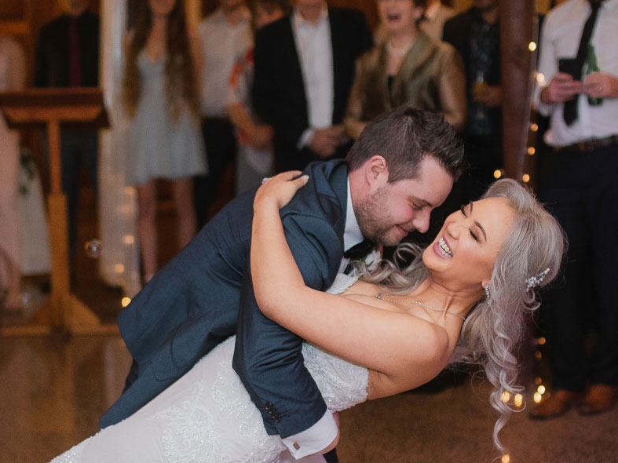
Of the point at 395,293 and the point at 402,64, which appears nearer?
the point at 395,293

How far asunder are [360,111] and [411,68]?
0.98 feet

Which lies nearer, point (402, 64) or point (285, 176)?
point (285, 176)

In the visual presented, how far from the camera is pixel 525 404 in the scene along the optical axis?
468cm

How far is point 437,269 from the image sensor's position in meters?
2.08

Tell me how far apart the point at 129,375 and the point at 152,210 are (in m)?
4.42

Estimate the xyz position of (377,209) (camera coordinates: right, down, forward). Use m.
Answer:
(0.12, -0.04, 2.08)

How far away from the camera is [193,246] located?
226 centimetres

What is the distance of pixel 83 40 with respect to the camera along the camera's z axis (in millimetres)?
6754

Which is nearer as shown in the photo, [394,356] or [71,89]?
[394,356]

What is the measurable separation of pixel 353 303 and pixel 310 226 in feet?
0.51

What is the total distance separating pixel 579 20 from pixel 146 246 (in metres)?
3.00

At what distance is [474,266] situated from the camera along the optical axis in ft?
6.77

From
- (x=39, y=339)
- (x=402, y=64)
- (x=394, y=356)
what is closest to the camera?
(x=394, y=356)

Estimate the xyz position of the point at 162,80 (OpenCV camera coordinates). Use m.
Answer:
(-0.74, -0.77, 6.30)

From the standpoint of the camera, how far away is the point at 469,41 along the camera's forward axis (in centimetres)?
550

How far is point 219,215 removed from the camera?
230cm

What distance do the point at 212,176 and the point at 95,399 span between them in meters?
2.22

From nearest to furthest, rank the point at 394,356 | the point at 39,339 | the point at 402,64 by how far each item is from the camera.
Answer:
the point at 394,356 → the point at 402,64 → the point at 39,339

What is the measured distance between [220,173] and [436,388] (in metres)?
2.29

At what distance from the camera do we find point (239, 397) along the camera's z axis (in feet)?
6.81

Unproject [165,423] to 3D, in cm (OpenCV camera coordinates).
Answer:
(-24, 33, 208)

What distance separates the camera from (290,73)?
17.3 feet
